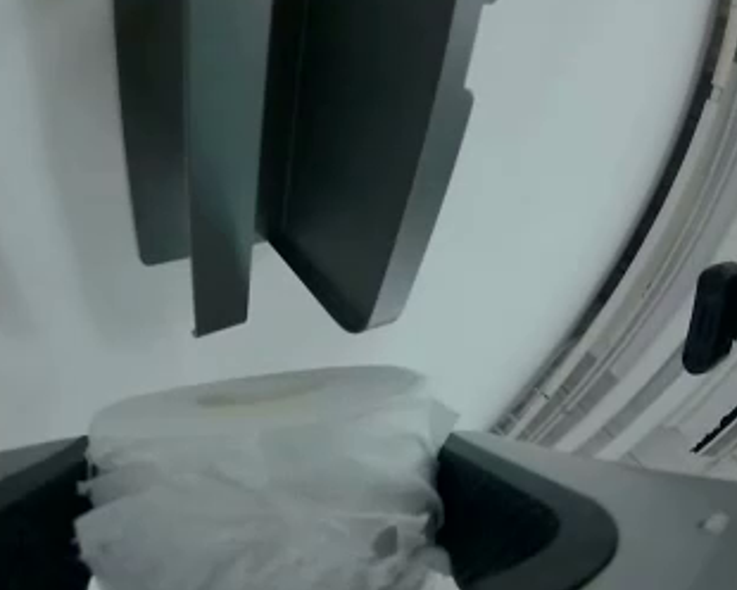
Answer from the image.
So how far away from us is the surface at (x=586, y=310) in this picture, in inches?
62.3 inches
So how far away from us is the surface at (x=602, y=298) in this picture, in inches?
61.4 inches
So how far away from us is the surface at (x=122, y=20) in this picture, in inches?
3.7 inches
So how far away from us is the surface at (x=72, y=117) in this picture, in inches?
4.1 inches
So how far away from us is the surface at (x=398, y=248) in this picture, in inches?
5.7 inches
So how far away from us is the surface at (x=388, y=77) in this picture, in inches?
4.6 inches
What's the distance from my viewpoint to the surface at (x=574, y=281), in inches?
39.0 inches
